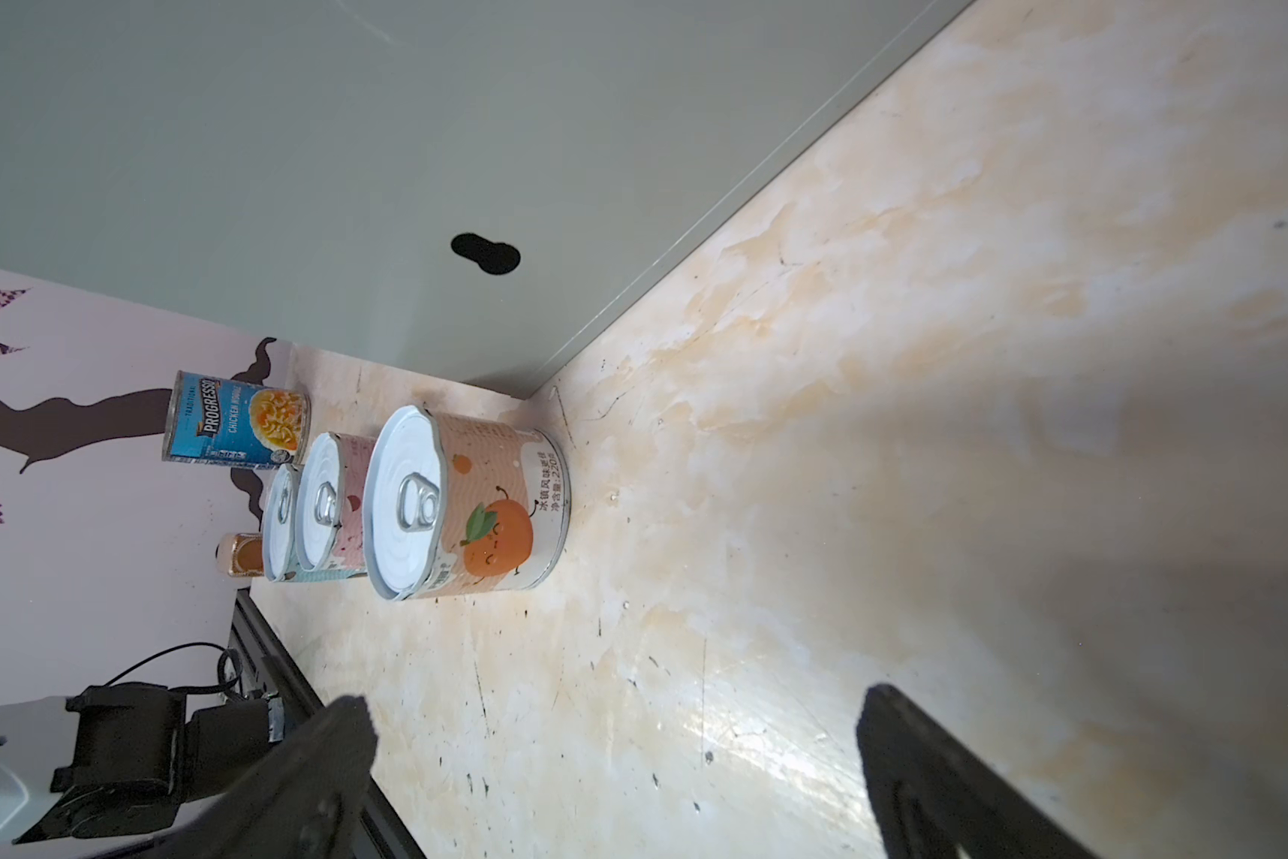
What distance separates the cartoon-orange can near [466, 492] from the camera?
Its depth is about 7.5 in.

